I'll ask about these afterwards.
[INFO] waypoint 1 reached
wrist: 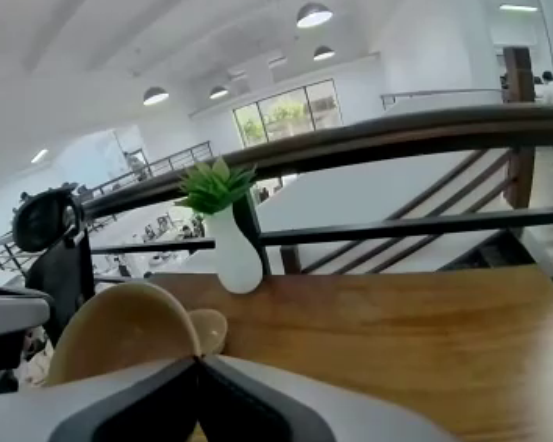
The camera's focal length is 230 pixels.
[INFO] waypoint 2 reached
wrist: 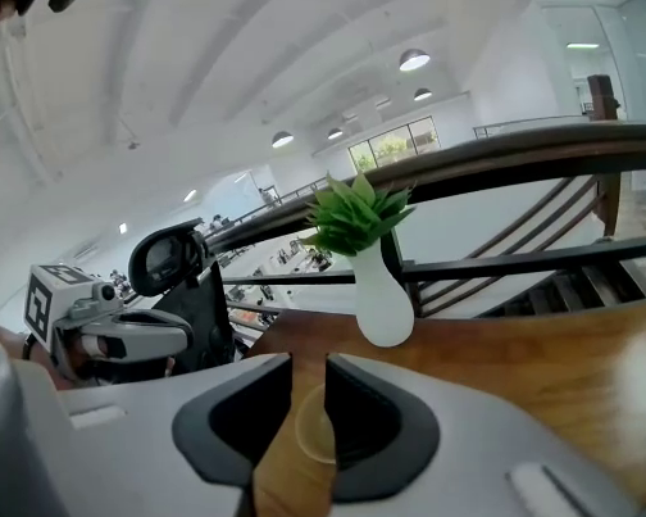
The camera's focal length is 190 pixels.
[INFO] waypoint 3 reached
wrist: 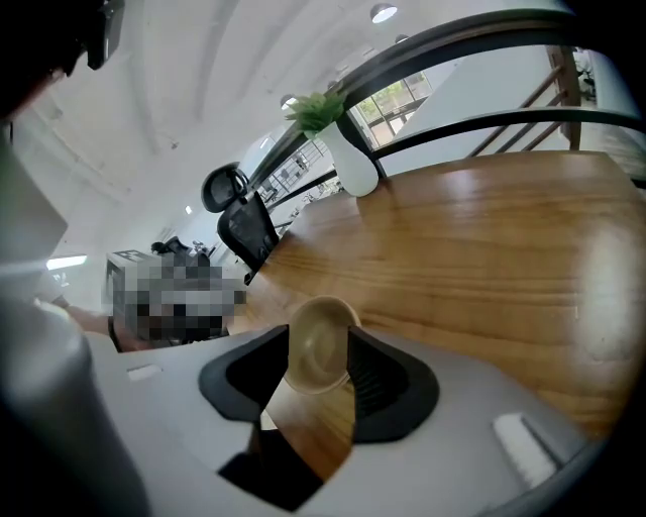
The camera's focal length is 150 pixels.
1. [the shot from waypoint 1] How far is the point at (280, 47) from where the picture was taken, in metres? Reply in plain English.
5.6 m from the camera.
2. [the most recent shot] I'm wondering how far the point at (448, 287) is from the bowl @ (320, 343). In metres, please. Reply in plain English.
They're about 0.2 m apart.
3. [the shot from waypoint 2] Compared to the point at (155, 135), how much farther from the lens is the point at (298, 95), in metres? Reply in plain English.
by 1.2 m
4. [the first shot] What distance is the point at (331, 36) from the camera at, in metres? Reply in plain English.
Around 5.3 m.
